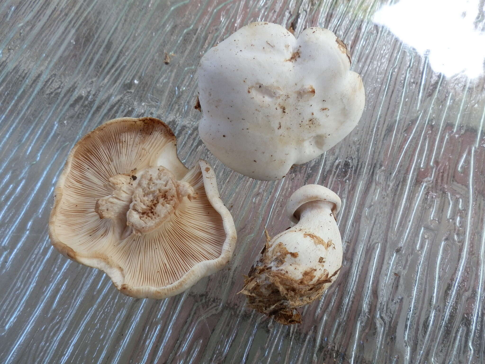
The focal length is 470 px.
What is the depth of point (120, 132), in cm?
23.3
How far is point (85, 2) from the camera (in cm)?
30.8
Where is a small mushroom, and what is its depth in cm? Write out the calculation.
Pixel: (140, 210)
Edge pixels: (71, 151), (213, 271)
Size in pixels = √((213 - 71)² + (271 - 151)²) = 186 px
Physical size ≈ 9.1 cm
Distance from the camera = focal length · physical size / size in pixels = 470 · 9.1 / 186 = 23.0 cm
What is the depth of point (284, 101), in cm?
21.4
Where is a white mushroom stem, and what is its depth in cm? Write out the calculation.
Pixel: (298, 257)
Edge pixels: (269, 315), (330, 190)
Size in pixels = √((330 - 269)² + (315 - 190)²) = 139 px
Physical size ≈ 6.6 cm
Distance from the camera = focal length · physical size / size in pixels = 470 · 6.6 / 139 = 22.3 cm
